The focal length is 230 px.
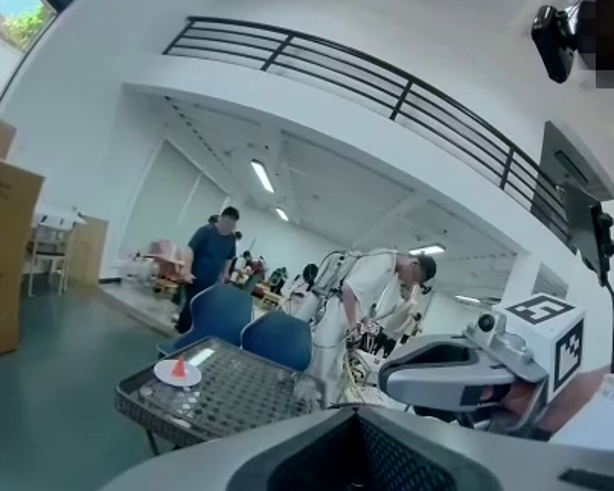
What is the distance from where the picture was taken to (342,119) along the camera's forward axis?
7.070 feet

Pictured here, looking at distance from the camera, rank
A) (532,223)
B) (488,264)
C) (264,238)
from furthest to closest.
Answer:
1. (264,238)
2. (488,264)
3. (532,223)

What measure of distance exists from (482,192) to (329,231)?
14.904ft

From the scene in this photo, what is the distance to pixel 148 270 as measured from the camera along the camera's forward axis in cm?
403.6

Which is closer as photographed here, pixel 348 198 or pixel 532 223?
pixel 532 223

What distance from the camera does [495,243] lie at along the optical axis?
264.0cm

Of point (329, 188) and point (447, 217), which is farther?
point (329, 188)

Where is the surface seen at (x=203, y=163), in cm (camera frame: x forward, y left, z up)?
(491.6, 222.5, 178.0)

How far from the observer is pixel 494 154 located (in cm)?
226.2

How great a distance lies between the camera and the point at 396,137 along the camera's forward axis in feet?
6.91

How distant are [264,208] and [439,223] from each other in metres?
4.72

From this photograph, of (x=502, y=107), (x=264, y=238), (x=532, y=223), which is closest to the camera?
(x=532, y=223)

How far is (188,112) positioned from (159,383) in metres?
4.05

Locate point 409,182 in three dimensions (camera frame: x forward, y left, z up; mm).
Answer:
(2233, -1018, 684)

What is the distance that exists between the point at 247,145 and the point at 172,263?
232.8 centimetres

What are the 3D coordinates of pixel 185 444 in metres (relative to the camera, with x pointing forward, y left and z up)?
(0.429, 0.338, -0.475)

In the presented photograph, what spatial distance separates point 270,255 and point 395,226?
363.2 centimetres

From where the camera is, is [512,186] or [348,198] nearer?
[512,186]

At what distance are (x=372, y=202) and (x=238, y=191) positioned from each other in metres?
4.26

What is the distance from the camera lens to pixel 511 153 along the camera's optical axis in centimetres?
222.4

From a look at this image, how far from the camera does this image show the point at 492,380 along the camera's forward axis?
0.434 feet

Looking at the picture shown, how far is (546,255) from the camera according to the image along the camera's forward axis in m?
1.92

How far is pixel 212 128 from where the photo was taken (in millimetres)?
3739
